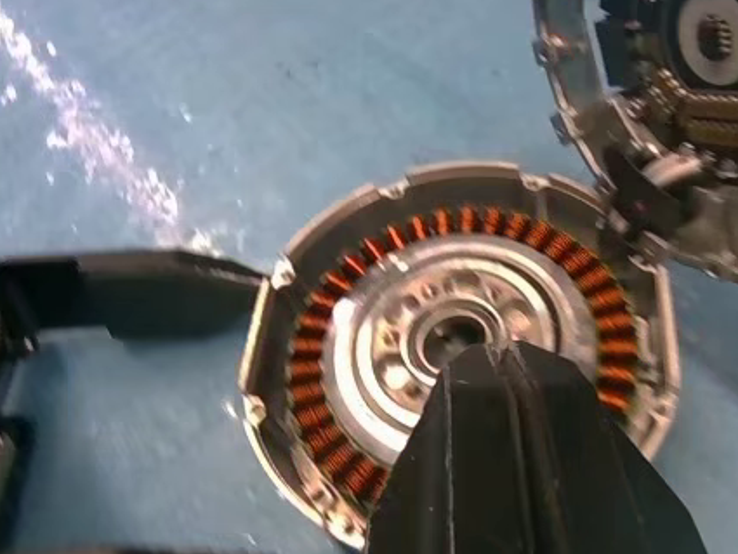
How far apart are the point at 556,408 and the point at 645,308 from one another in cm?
8.4

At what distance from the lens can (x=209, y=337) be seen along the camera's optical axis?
0.20 m

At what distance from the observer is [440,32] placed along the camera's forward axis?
0.846ft

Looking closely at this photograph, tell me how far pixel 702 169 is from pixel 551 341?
0.04 meters

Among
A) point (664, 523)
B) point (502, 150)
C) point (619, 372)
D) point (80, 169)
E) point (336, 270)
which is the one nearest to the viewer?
point (664, 523)

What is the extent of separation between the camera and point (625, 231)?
5.74 inches

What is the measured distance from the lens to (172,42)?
292mm

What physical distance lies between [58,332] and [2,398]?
28 millimetres

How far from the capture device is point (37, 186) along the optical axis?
0.852 feet

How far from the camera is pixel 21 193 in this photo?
0.850 ft

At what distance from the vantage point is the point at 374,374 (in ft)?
0.51

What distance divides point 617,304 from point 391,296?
52 mm

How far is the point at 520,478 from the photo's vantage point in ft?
0.22

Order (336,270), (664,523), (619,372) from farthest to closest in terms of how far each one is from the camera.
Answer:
(336,270), (619,372), (664,523)

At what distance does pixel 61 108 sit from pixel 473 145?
0.17 m

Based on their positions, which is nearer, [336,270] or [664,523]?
[664,523]

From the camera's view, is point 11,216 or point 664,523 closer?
point 664,523

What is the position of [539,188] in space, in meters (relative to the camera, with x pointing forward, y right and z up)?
(0.163, 0.041, 0.021)

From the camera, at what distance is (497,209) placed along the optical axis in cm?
16.9

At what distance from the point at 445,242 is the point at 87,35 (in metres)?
0.22

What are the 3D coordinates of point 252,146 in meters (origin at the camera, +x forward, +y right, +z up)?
(0.246, -0.040, 0.046)

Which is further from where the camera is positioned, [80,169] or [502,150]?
[80,169]

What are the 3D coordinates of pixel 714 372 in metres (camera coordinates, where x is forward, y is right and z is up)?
(0.161, 0.084, -0.023)
